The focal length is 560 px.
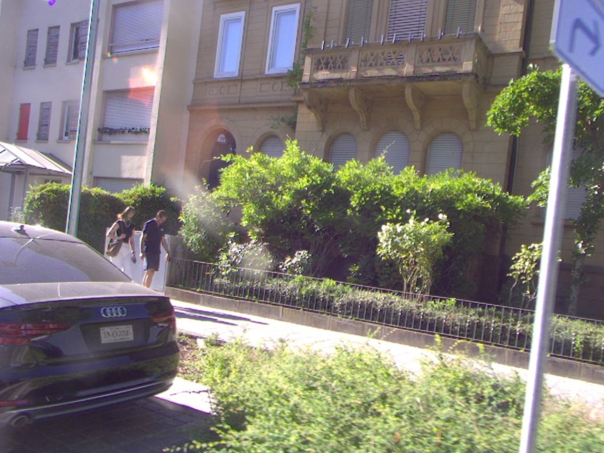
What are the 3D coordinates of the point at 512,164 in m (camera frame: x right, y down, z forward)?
(4.77, -1.34, 12.64)

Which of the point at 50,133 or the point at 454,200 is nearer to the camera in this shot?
the point at 454,200

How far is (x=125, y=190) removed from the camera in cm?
1866

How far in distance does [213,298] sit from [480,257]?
5483 mm

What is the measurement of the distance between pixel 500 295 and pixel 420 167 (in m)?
3.43

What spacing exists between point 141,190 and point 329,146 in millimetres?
6069

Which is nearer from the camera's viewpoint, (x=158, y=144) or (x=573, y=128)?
(x=573, y=128)

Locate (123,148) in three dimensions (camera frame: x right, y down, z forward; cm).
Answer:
(-579, -243, 1865)

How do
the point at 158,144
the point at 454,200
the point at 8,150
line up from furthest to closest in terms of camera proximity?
1. the point at 8,150
2. the point at 158,144
3. the point at 454,200

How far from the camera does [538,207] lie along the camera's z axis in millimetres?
12345

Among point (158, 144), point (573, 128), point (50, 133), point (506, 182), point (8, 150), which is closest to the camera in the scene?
point (573, 128)

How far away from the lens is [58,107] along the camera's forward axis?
21.9 metres

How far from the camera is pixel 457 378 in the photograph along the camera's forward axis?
15.0 ft

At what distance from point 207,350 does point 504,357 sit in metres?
4.30

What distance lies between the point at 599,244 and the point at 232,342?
8578mm

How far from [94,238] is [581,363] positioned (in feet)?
39.3

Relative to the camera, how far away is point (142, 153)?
18117mm

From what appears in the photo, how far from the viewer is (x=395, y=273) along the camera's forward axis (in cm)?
1104

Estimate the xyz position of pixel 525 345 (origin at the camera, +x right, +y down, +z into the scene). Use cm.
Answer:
(331, 169, 806)

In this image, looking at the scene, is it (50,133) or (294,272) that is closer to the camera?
(294,272)

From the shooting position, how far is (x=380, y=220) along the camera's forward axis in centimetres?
1097

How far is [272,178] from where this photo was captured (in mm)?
13057

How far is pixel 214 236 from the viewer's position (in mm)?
11878
